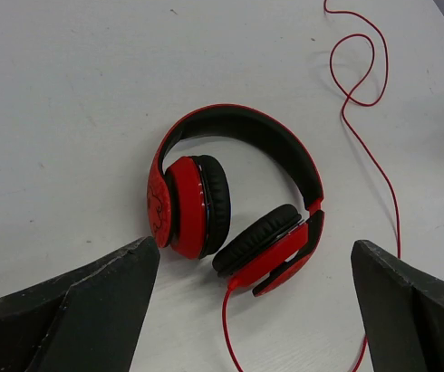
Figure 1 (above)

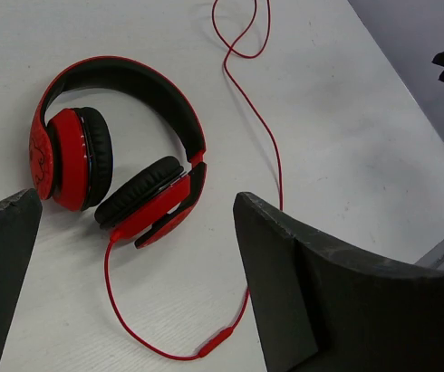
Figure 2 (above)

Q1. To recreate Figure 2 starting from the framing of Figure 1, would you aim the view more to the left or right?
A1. Right

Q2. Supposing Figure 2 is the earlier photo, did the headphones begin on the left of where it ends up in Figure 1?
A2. Yes

